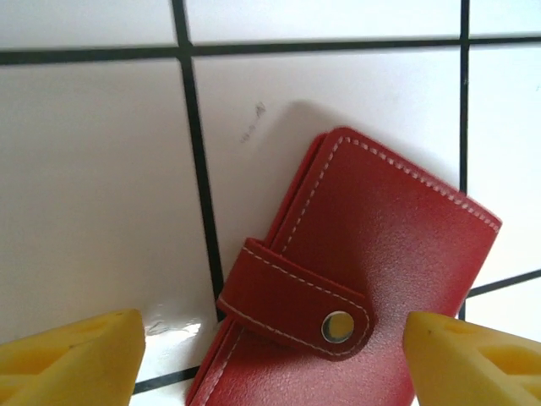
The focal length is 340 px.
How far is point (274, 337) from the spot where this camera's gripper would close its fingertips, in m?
0.004

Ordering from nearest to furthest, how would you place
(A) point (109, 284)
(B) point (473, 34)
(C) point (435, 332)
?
(C) point (435, 332) → (A) point (109, 284) → (B) point (473, 34)

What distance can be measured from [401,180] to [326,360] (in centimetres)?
6.1

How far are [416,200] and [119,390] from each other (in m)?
0.097

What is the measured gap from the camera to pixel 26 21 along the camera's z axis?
0.083m

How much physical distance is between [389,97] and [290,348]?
0.089m

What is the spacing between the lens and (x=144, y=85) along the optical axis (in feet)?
0.304

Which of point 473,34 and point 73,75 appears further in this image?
point 473,34

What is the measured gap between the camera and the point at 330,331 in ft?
0.317

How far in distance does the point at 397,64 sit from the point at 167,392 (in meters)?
0.135

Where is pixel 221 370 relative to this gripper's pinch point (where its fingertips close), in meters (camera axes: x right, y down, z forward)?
(-0.016, 0.017, 0.008)

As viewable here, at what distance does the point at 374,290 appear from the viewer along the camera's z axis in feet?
0.343

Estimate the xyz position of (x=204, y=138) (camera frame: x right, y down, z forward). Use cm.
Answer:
(-1.9, -2.0, 10.0)

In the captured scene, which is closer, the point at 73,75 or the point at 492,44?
the point at 73,75

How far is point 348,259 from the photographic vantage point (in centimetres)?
10.1

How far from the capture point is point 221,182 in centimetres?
10.3

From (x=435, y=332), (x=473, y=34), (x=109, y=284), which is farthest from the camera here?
(x=473, y=34)

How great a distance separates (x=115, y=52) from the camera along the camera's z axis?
0.293 feet

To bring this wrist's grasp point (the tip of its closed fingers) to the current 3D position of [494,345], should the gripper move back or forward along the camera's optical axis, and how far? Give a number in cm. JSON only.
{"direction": "back", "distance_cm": 2.4}

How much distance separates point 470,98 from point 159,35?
4.39 inches

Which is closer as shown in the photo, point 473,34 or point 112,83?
point 112,83

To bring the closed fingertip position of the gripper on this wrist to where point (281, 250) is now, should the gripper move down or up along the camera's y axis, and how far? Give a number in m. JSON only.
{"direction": "up", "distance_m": 0.021}

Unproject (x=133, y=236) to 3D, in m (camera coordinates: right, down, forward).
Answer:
(-0.040, 0.009, 0.098)

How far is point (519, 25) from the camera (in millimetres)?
126

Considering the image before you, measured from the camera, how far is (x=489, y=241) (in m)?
0.113

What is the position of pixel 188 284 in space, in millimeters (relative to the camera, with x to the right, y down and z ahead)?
(-26, 25, 106)
